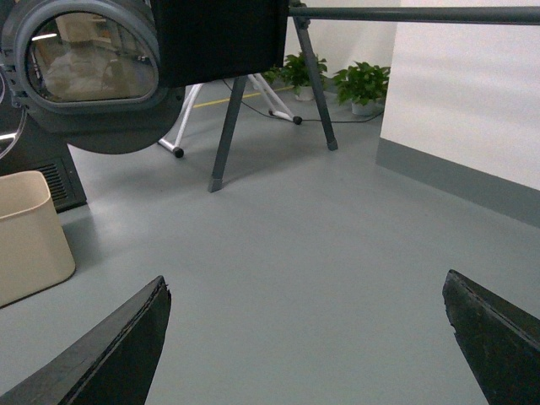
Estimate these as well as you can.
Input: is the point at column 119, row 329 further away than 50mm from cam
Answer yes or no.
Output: yes
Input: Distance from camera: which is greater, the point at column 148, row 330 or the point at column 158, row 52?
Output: point at column 158, row 52
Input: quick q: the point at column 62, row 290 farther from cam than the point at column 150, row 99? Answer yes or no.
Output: no
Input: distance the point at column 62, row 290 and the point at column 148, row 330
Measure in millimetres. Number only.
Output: 964
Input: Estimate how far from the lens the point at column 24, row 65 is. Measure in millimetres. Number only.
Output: 912
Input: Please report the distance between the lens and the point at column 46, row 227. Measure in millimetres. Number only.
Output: 845
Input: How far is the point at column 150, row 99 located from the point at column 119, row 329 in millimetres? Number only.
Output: 1078
